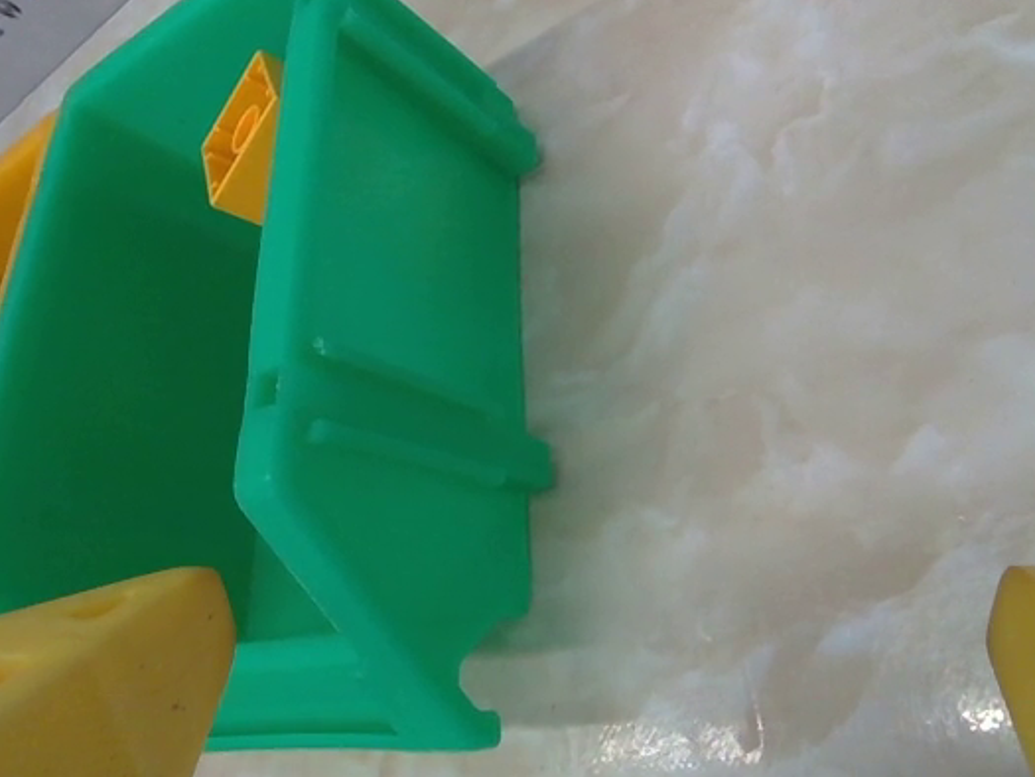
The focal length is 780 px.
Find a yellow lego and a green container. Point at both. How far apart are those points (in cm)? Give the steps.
Yellow lego: pixel (241, 139), depth ≈ 19.5 cm
Green container: pixel (280, 405), depth ≈ 12.2 cm
Offset in the image plane ≈ 7.2 cm
Depth offset = 19.5 - 12.2 = 7.3 cm
Total distance = √(offset in the image plane² + depth offset²) = √(7.2² + 7.3²) = 10.3 cm
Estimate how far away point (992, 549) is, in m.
0.130
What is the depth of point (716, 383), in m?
0.169
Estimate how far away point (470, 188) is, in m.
0.199
